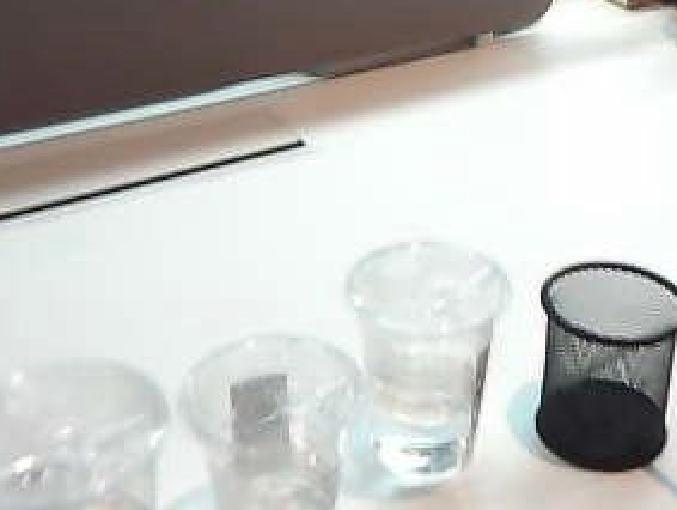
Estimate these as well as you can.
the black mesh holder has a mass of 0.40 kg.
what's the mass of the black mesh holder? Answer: it has a mass of 0.40 kg.
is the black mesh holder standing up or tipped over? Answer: it's standing upright.
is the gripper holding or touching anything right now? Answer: nothing that can be seen
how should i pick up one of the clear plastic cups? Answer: grip it gently around the sides and keep it level, since thin plastic can crumple and spill.
Can you tell how far the small coffee cup located at 269,439 is from the camera, in centimeters? No need to be exact. Just the number. Answer: 55
The holder located at 611,360 is how far from the camera, in centimeters? No need to be exact. Just the number. Answer: 64
